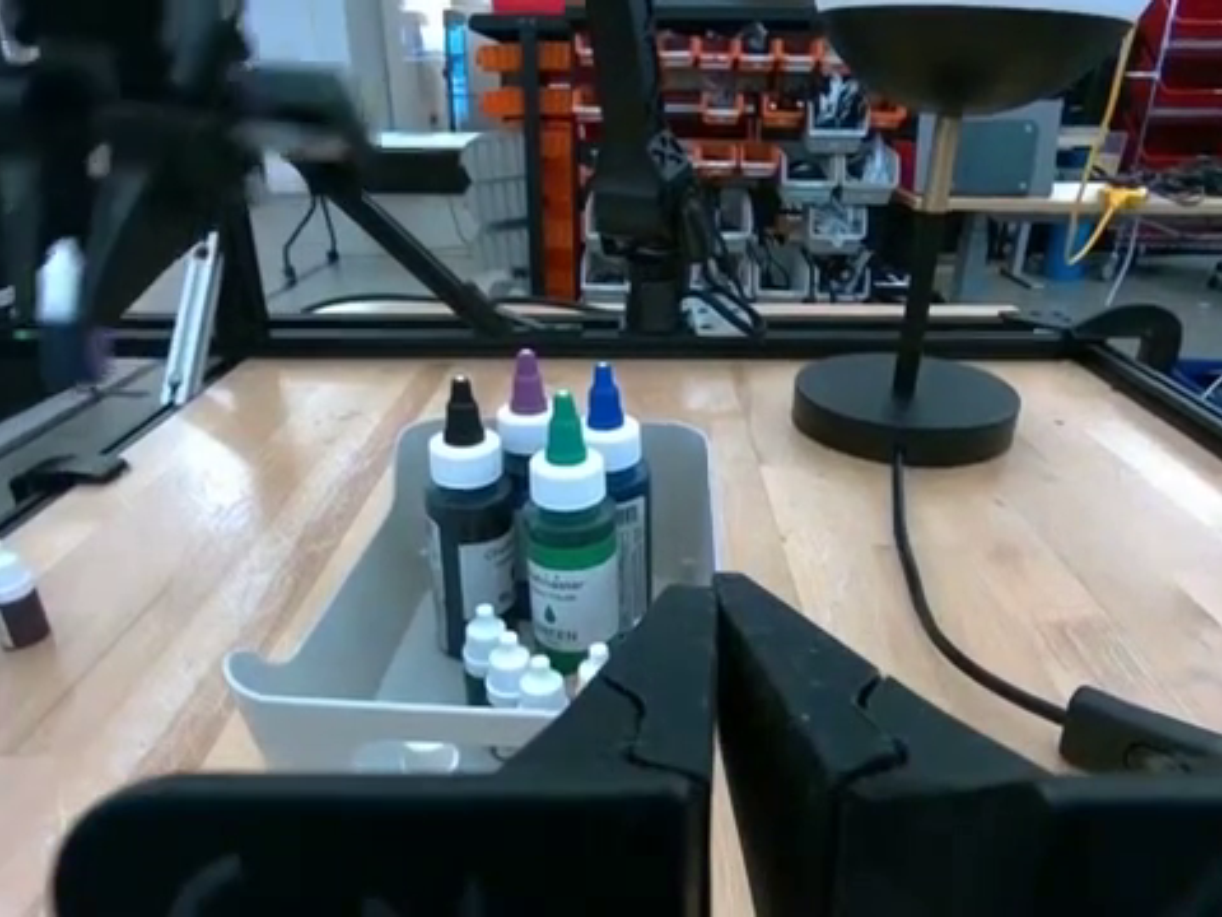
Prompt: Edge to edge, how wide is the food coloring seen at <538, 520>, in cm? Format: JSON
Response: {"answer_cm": 3.4}

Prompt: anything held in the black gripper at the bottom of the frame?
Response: No, its jaws look closed with nothing visible between them.

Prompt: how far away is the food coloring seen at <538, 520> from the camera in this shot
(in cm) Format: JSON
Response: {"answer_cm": 29.9}

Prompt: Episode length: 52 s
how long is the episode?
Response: 52 s

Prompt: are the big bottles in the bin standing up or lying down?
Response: standing up

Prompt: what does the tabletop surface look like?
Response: It's light wood with visible grain and plank seams, and a bit shiny.

